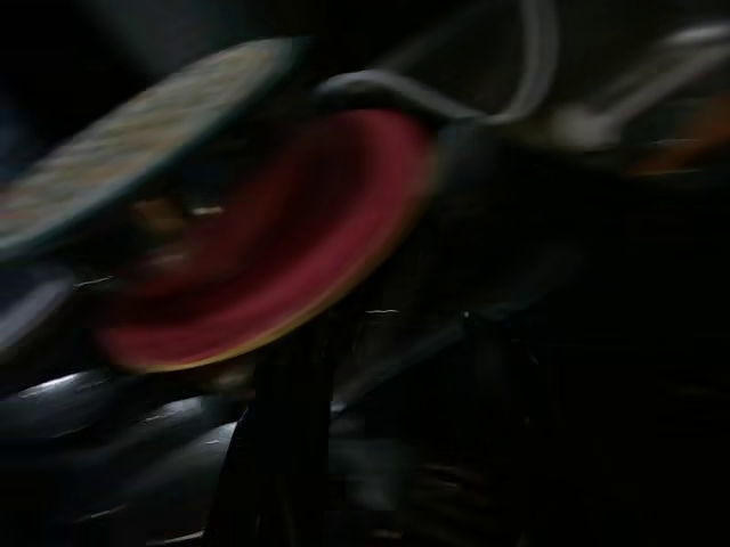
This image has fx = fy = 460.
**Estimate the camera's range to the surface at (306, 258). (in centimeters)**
about 22.4 centimeters

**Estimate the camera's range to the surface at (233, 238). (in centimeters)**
about 22.1 centimeters

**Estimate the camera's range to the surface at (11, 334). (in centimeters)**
about 31.1 centimeters

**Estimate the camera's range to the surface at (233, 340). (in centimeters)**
about 20.0 centimeters

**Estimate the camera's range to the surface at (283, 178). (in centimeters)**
about 24.2 centimeters

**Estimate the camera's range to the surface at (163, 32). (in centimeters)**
about 30.5 centimeters

